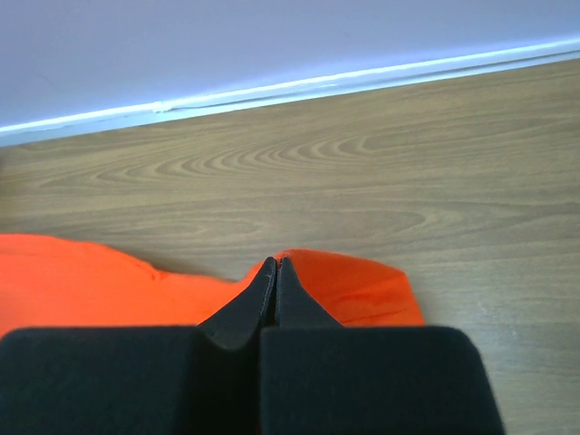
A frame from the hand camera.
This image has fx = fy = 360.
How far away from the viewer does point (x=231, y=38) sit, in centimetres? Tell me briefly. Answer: I'd estimate 34.2cm.
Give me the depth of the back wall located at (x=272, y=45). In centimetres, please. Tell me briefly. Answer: I'd estimate 34.7cm.
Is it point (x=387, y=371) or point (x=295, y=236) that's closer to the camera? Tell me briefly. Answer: Point (x=387, y=371) is in front.
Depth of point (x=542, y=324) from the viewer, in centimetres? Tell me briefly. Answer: Point (x=542, y=324) sits about 25.2cm away.
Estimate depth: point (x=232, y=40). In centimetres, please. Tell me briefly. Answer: Approximately 34.4cm.
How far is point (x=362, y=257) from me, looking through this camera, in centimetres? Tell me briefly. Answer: Point (x=362, y=257) sits about 30.2cm away.
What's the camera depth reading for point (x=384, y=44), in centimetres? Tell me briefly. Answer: About 33.6cm from the camera.
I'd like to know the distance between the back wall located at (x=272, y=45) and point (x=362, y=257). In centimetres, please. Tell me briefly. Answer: My estimate is 22.2cm.
